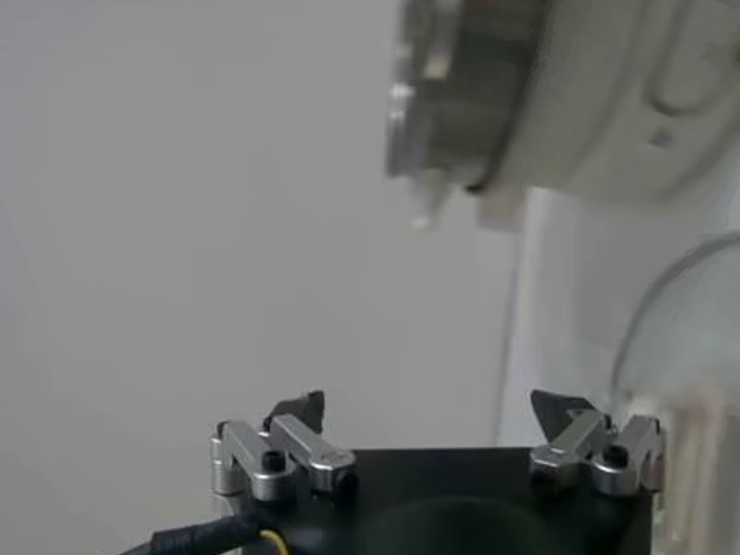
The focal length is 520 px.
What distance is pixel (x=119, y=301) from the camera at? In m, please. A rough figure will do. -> Pixel (x=119, y=301) sits about 0.73 meters away.
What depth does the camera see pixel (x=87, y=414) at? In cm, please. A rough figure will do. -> Its depth is about 73 centimeters.
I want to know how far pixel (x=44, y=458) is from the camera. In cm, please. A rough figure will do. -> Close to 73 centimeters.
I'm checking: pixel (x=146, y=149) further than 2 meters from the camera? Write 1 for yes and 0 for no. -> 0
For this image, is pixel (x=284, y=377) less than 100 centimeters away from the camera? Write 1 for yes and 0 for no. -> 1
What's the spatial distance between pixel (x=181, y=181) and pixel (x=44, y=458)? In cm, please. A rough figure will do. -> Approximately 42 centimeters.
